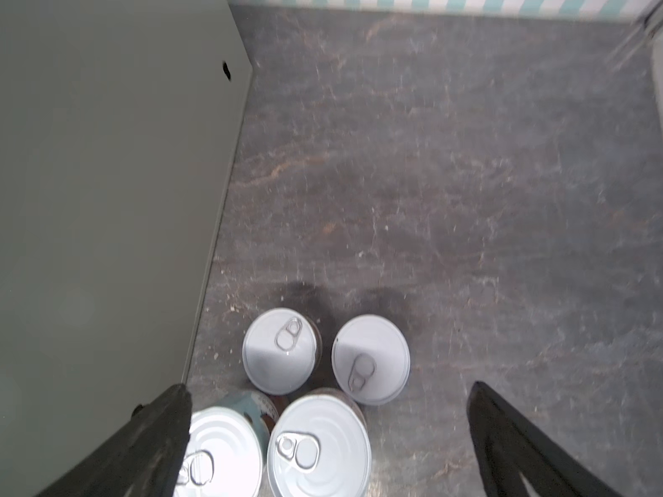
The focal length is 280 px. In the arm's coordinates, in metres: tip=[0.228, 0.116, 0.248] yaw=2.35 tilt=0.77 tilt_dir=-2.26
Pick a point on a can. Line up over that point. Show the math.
Can: at (281, 352)
Where the gripper would land: (345, 358)
Offset right in the image ~ -0.063 m
Offset up in the image ~ 0.006 m
Image right, in the arm's axes = (cos(yaw), sin(yaw)) = (cos(2.35), sin(2.35)) = (-0.703, 0.711)
Image up, in the arm's axes = (-sin(yaw), cos(yaw)) = (-0.711, -0.703)
Move = offset right * image right + offset up * image up = -0.063 * (-0.703, 0.711) + 0.006 * (-0.711, -0.703) = (0.040, -0.049) m
New position = tip + move = (0.228, 0.116) + (0.040, -0.049) = (0.268, 0.067) m
Distance to move = sqrt(0.040**2 + (-0.049)**2) = 0.063 m
Lined up before the move (within 0.02 m)? 0.063 >= 0.02, so no
